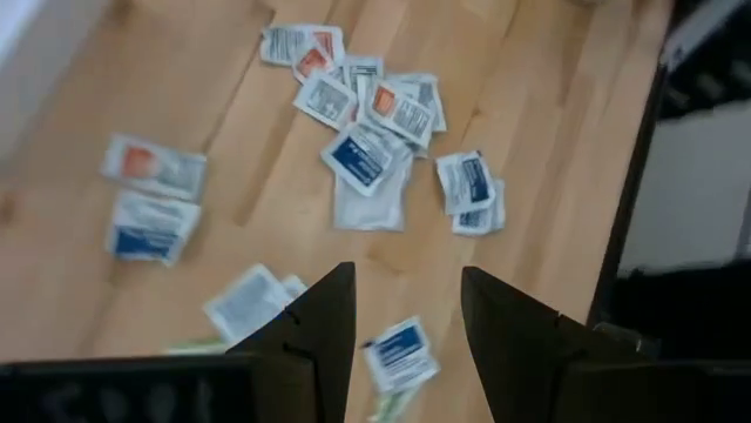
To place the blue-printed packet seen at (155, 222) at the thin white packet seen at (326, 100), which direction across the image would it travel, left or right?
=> right
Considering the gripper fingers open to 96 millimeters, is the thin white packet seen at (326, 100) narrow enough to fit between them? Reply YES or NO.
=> YES.
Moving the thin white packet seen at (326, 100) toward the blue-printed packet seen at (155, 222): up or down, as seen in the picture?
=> down
